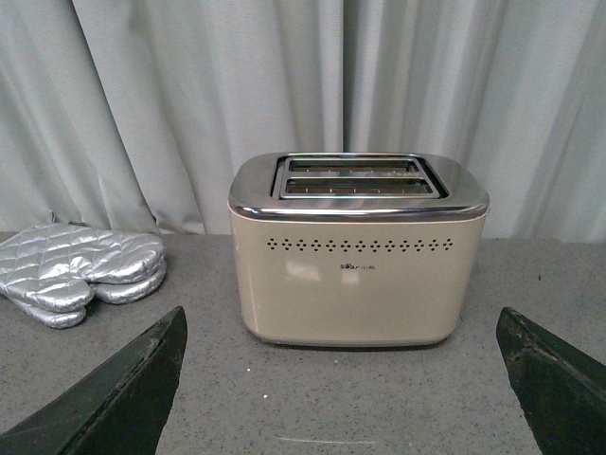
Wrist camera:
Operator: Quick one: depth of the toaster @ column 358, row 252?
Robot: 0.343 metres
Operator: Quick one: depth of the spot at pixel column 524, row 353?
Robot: 0.088 metres
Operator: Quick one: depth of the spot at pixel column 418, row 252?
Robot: 0.344 metres
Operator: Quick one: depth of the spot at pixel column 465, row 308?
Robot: 0.480 metres
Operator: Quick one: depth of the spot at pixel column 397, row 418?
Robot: 0.353 metres
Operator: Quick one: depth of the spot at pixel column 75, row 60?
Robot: 0.482 metres
